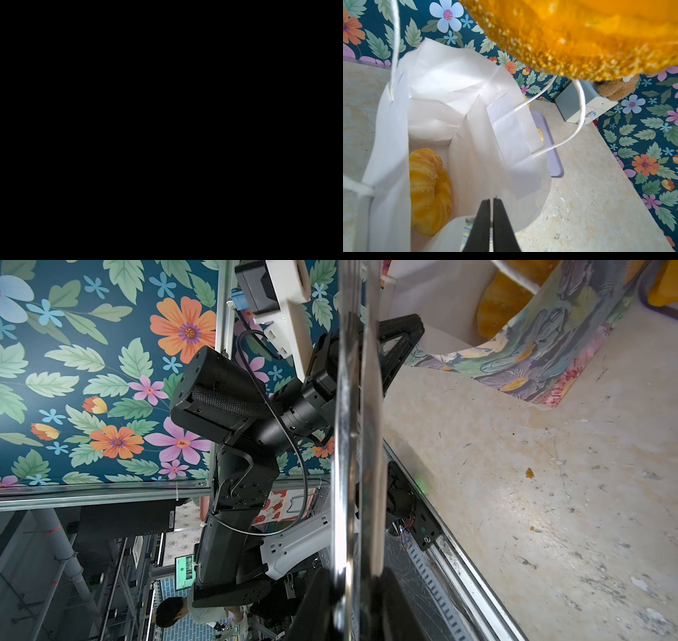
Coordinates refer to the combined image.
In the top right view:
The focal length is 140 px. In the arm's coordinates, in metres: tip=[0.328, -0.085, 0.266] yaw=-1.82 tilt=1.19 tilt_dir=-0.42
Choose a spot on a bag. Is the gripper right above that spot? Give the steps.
Bag: at (451, 76)
Going straight down, the gripper lands at: (444, 234)
Gap right in the picture ≈ -0.051 m (as if seen from straight overhead; perspective puts the point's pixel right of the landing spot)
Gap up in the picture ≈ 0.134 m
Picture right, in the arm's axes = (cos(yaw), sin(yaw)) = (cos(-1.82), sin(-1.82)) = (-0.247, -0.969)
Picture up, in the arm's axes = (-sin(yaw), cos(yaw)) = (0.969, -0.247)
Move = gap right × picture right + gap up × picture up = -0.051 × (-0.247, -0.969) + 0.134 × (0.969, -0.247) = (0.142, 0.016) m
New position = tip + move = (0.328, -0.085) + (0.142, 0.016) = (0.470, -0.069) m
Distance to move = √(0.142² + 0.016²) = 0.143 m
Lined up (within 0.02 m)? 0.143 ≥ 0.02, so no
